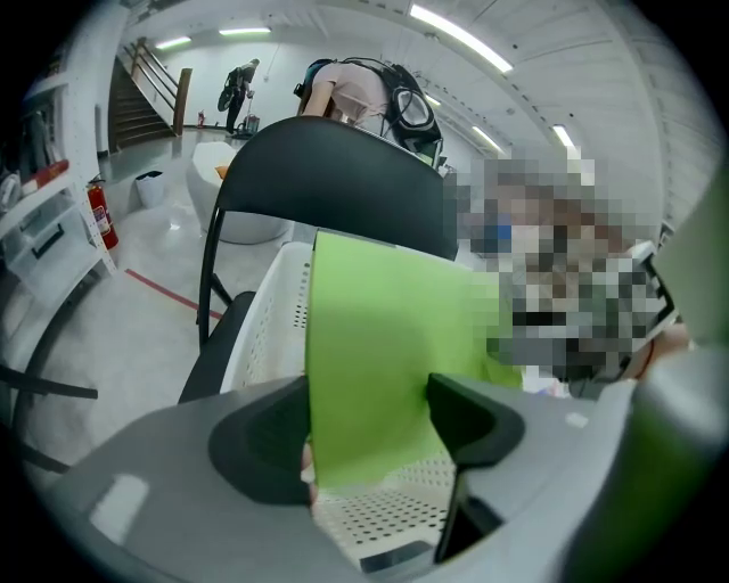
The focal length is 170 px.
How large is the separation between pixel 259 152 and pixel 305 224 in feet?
4.310

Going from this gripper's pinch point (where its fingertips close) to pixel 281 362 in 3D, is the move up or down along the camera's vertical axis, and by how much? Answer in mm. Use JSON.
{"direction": "down", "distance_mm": 78}

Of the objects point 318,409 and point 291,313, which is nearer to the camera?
point 318,409

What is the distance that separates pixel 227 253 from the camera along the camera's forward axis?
2.849 feet

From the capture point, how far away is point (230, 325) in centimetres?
29.2

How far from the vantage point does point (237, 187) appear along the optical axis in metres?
0.205

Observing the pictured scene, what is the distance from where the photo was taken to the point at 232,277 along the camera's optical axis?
0.804 metres

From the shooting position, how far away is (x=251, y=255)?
3.092 ft

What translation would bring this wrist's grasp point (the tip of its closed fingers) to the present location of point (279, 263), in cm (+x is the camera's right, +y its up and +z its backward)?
(-11.7, 8.7, -8.2)

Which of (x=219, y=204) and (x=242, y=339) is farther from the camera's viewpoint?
(x=219, y=204)

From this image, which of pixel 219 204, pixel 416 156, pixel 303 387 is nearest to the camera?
pixel 303 387

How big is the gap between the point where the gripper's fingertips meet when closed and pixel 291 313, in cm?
24.8

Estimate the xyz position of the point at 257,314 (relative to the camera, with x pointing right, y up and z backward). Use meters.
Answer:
(-0.105, -0.022, -0.144)

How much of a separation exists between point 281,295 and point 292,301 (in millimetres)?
43

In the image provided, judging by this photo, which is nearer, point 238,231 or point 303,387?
point 303,387

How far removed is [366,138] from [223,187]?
9.48 inches

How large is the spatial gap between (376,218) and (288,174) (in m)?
0.157

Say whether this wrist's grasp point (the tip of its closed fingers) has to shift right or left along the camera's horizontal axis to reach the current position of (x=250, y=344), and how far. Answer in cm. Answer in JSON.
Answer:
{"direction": "left", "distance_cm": 11.4}

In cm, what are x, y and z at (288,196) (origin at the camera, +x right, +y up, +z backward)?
(-12.7, 14.9, -23.4)

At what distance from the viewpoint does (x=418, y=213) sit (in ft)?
0.910

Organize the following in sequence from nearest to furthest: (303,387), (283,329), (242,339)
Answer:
(303,387)
(242,339)
(283,329)

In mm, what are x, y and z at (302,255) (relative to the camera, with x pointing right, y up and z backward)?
(-95, 50, -229)

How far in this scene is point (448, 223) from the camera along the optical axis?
0.944ft

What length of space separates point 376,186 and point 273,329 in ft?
0.892

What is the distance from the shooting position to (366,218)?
27.2cm

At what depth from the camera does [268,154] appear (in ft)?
0.652

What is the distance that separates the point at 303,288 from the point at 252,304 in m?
0.130
